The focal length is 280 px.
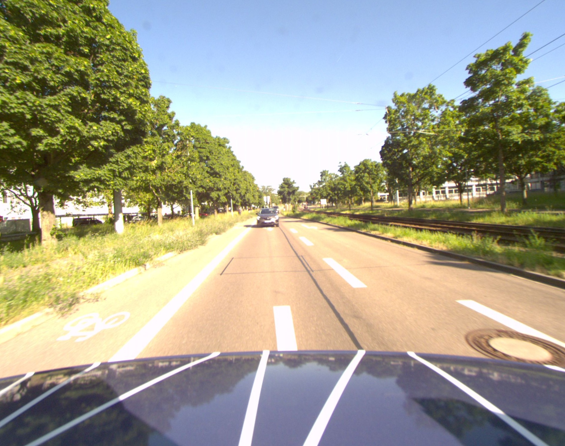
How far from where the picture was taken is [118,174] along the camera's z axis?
10733 millimetres

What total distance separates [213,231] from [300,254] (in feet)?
24.5

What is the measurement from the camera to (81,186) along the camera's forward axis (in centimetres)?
987

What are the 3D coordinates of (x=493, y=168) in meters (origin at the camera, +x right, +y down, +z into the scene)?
(26.48, -6.95, 36.99)

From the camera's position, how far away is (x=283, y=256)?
9.72 meters

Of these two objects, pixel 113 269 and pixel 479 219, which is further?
pixel 479 219

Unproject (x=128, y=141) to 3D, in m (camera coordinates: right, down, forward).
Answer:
(-6.85, -3.63, 11.96)

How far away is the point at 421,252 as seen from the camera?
9.12m

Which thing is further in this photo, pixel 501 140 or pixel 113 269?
pixel 501 140

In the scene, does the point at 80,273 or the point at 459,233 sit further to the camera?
the point at 459,233

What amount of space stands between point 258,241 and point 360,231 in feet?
19.3

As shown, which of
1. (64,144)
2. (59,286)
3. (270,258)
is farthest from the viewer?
(64,144)

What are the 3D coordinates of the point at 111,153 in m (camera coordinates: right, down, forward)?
(-7.01, -2.83, 10.96)

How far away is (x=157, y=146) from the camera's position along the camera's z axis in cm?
2147

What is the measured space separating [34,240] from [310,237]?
72.3 feet

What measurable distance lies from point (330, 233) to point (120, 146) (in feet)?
38.2

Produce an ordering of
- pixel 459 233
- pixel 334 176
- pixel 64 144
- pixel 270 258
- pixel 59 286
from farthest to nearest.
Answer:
1. pixel 334 176
2. pixel 459 233
3. pixel 64 144
4. pixel 270 258
5. pixel 59 286

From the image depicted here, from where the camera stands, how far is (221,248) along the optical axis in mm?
11735

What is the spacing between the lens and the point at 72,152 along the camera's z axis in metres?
9.47

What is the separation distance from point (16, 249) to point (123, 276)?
17.1m

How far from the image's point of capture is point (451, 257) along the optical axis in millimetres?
7917

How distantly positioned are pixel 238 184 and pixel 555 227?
38008 mm

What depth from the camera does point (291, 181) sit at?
190 ft
